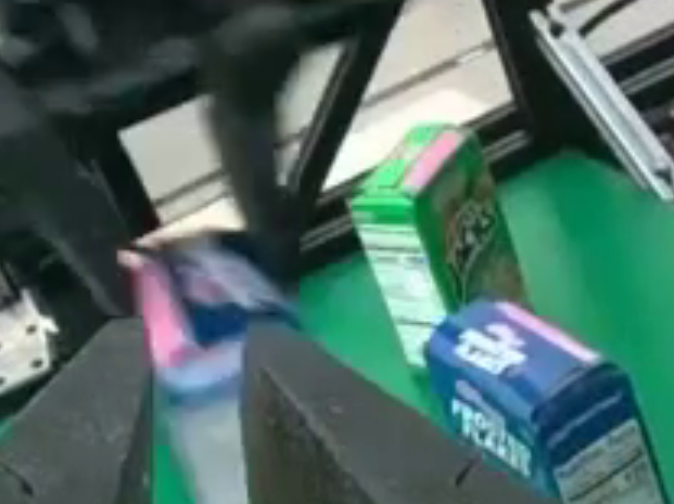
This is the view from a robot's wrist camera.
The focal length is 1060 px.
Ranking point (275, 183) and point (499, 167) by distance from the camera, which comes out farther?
Point (499, 167)
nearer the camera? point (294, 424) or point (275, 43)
Point (294, 424)
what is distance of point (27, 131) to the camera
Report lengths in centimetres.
26.9 centimetres
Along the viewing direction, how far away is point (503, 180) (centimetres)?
78.5 centimetres
